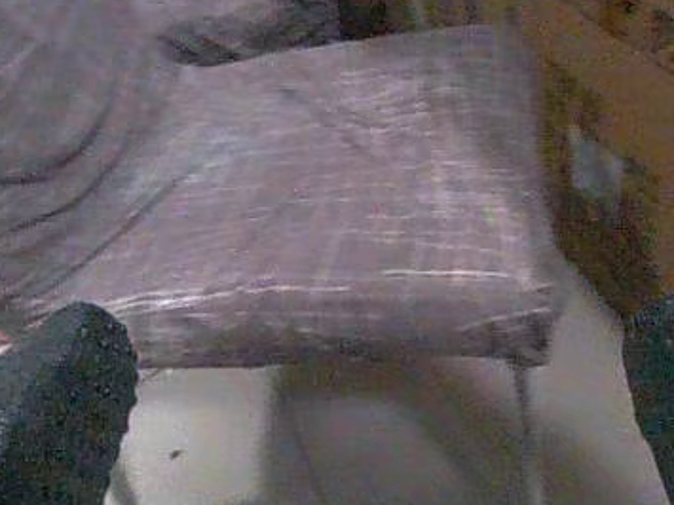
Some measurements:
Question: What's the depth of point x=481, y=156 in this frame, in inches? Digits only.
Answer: 24.9

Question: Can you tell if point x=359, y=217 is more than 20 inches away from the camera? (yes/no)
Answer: Yes.

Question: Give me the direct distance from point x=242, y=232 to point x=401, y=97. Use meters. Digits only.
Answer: 0.207

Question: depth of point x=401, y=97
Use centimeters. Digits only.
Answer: 71.8

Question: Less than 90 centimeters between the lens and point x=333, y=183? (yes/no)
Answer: Yes.

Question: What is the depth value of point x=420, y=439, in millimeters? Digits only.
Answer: 918

